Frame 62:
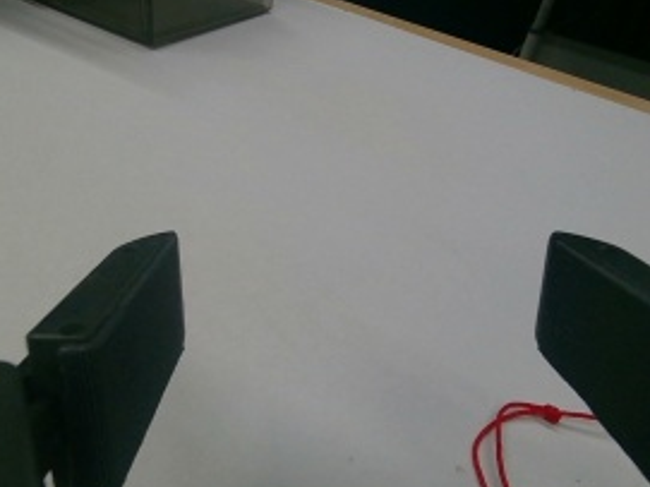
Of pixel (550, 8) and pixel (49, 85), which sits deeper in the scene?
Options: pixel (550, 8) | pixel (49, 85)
pixel (550, 8)

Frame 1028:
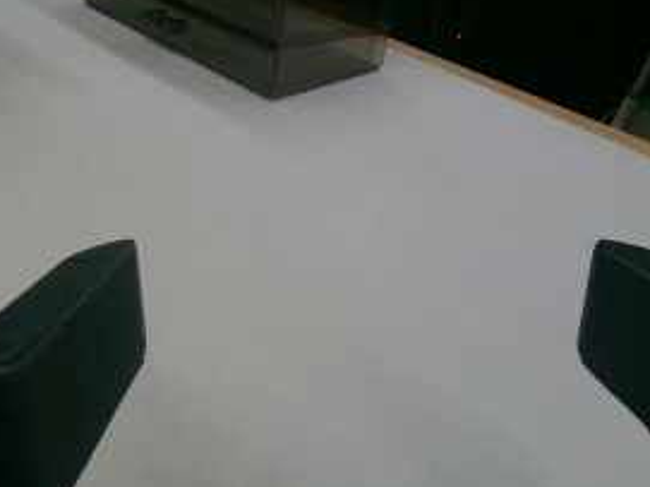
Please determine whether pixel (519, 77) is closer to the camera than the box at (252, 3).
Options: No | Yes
No

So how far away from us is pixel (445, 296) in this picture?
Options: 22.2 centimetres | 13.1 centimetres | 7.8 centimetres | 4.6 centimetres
22.2 centimetres

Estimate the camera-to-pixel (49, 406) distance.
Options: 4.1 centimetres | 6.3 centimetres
6.3 centimetres

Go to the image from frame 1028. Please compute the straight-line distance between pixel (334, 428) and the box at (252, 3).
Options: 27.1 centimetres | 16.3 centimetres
27.1 centimetres

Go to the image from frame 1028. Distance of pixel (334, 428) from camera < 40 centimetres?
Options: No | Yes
Yes

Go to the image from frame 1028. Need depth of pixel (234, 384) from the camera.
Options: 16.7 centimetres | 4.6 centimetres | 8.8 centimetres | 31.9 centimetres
16.7 centimetres

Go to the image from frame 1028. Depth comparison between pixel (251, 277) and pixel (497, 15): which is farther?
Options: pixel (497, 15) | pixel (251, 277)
pixel (497, 15)

